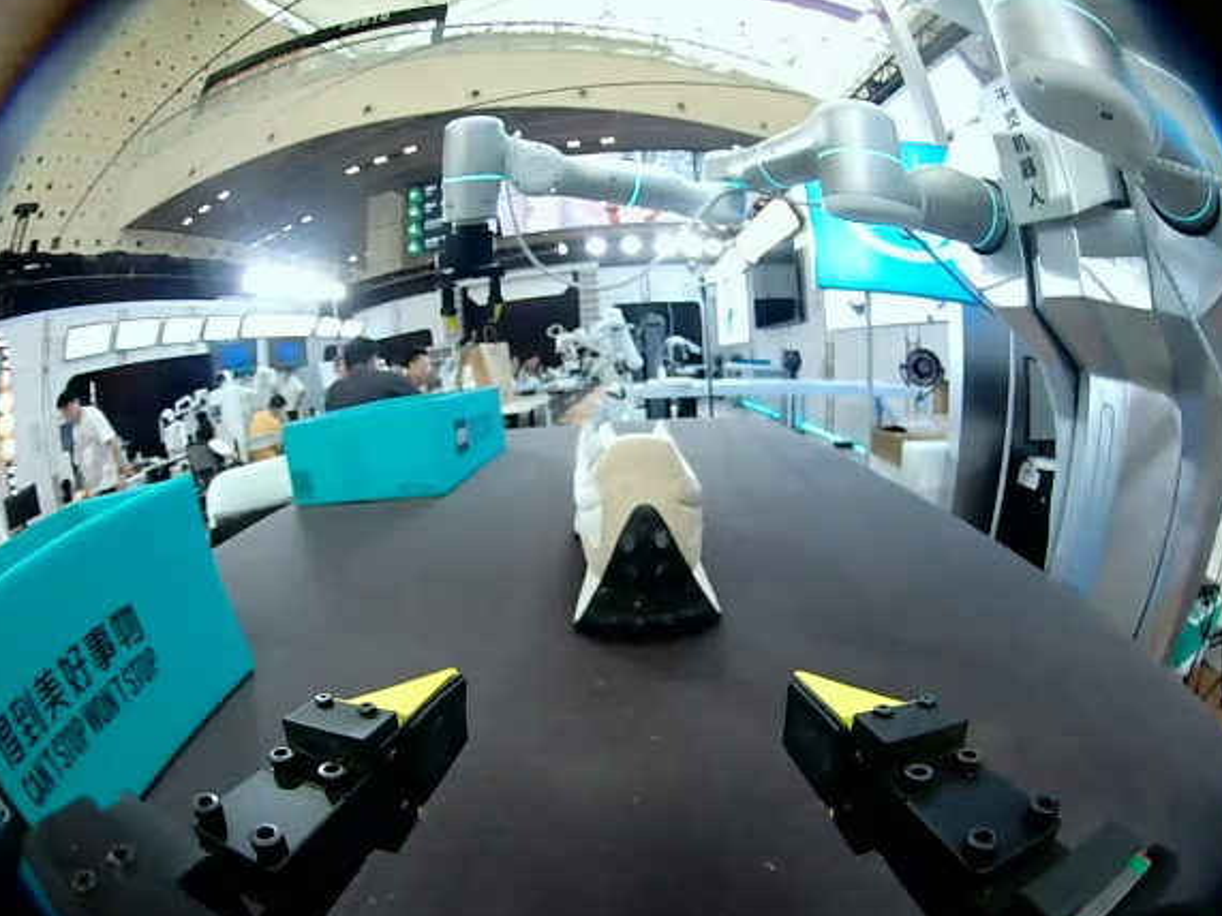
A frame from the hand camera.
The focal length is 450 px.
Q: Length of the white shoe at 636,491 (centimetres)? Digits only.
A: 11.7
